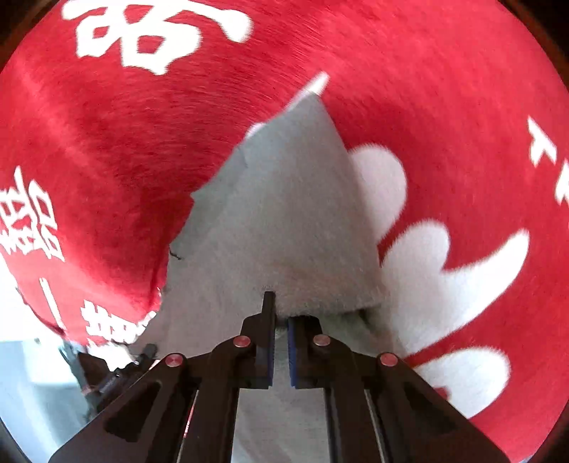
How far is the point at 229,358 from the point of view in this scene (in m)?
0.07

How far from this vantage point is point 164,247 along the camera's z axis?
335 millimetres

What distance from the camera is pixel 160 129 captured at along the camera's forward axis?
6.83 inches

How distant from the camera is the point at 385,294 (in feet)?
0.34

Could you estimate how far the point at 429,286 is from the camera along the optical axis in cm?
9.0

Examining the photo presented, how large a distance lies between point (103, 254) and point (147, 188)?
0.519 ft

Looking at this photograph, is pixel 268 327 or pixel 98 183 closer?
pixel 268 327

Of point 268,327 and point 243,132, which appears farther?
point 243,132

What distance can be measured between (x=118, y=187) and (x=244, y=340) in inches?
9.29

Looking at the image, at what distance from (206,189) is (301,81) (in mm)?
168

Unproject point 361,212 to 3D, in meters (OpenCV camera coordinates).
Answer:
(0.046, -0.017, 0.115)

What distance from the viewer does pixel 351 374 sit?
6.2cm

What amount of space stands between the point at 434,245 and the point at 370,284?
0.133 feet

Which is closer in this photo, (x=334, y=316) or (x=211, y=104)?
(x=334, y=316)

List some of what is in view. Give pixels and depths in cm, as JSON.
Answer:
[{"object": "red blanket", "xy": [106, 142], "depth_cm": 15.1}]

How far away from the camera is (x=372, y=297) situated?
104mm

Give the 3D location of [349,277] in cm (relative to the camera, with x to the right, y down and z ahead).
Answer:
(3.7, 1.9, 11.1)

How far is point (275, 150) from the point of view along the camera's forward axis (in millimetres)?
158
